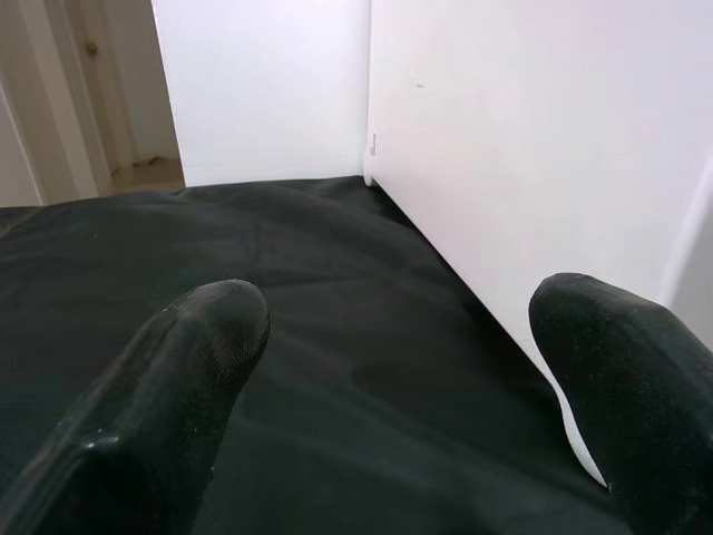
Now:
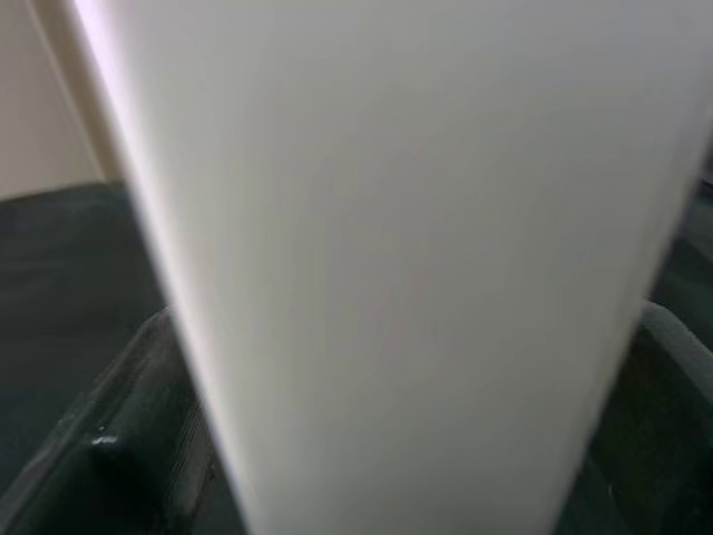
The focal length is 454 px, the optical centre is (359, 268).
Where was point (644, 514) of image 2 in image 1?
on the gripper
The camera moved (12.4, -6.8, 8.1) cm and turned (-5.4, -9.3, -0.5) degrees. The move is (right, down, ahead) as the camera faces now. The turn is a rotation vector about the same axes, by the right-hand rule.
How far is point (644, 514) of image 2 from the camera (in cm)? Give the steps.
Match in image 1: it moves with the camera, so can't triangulate
Estimated depth ~ 6.5 cm
